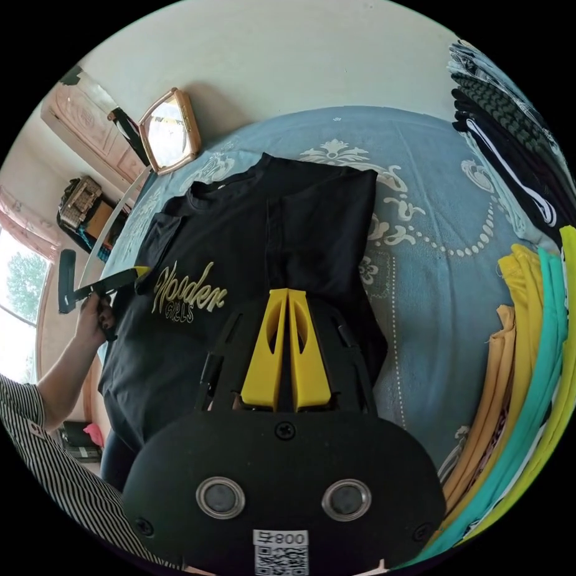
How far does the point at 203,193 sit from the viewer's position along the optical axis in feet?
1.364

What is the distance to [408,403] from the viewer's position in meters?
0.134

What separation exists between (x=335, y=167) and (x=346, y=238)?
0.166 meters

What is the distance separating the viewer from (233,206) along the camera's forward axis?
0.338 metres

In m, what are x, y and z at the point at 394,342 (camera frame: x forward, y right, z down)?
(0.165, 0.117, 0.058)

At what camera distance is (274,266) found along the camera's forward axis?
0.801 feet

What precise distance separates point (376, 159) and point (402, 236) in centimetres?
20.3

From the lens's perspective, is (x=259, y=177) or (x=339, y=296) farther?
(x=259, y=177)

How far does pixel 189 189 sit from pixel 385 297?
0.560 m

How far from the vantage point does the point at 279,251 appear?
9.93 inches

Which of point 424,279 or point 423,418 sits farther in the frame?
point 424,279

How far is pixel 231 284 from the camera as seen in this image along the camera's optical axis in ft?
0.865

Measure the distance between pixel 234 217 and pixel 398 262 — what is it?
0.297 meters

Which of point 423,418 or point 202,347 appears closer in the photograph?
point 423,418

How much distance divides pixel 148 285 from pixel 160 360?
214 millimetres

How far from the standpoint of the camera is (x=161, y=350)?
0.266 meters

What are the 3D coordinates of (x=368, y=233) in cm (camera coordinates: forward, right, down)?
(22.5, 11.4, -7.7)

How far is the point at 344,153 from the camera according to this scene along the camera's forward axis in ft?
1.000

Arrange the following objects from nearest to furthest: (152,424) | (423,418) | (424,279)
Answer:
(423,418)
(424,279)
(152,424)

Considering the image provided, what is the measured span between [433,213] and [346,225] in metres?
0.149

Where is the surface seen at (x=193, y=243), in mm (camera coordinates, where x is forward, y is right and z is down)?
(343, -205, -99)

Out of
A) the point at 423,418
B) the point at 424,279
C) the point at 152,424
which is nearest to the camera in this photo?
the point at 423,418

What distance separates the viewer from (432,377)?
0.134 meters
